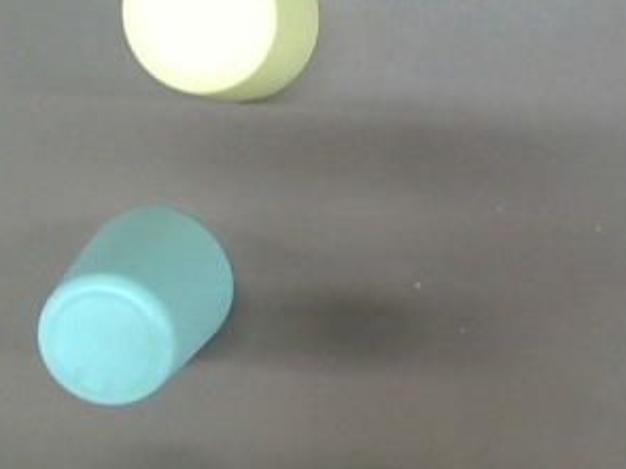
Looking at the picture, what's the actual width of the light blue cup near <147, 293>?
0.063 m
